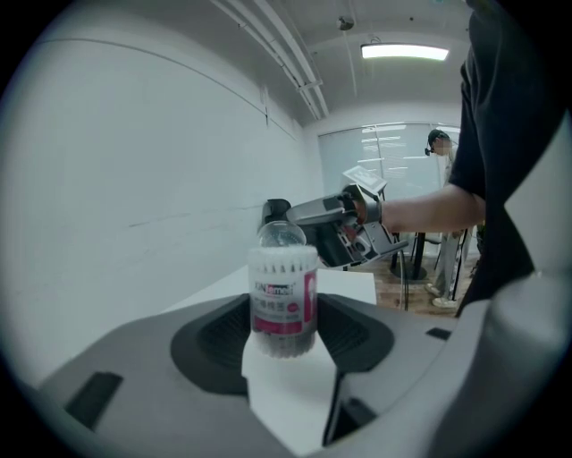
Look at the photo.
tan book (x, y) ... not visible
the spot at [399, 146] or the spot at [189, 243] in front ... the spot at [189, 243]
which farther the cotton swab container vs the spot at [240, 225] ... the spot at [240, 225]
